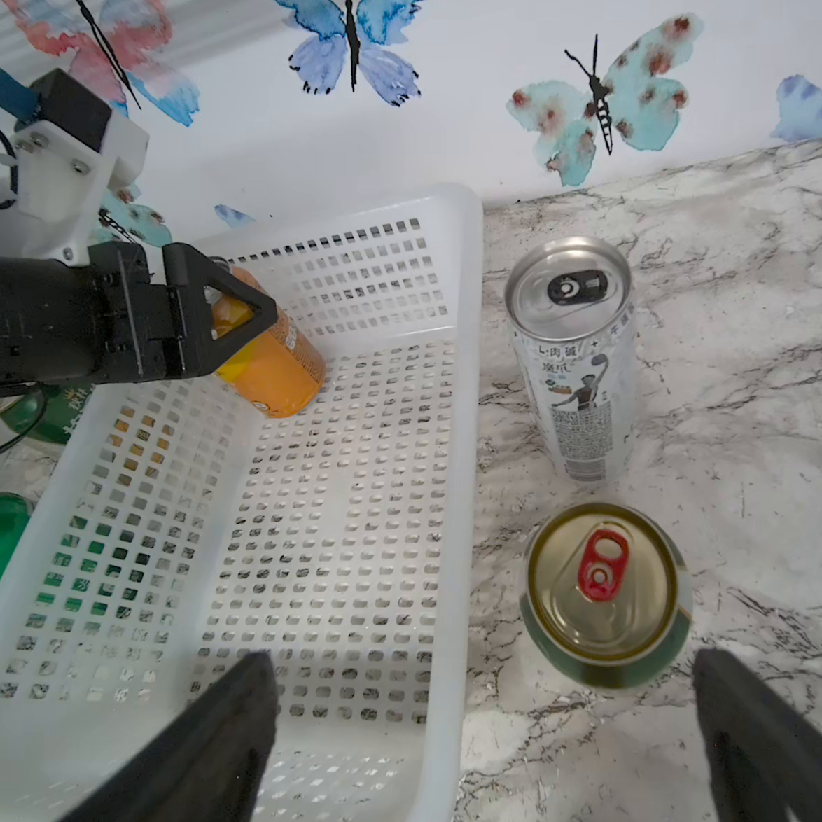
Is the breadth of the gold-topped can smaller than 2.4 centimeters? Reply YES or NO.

NO

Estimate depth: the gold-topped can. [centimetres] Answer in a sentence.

The gold-topped can is at a depth of 16.7 centimeters.

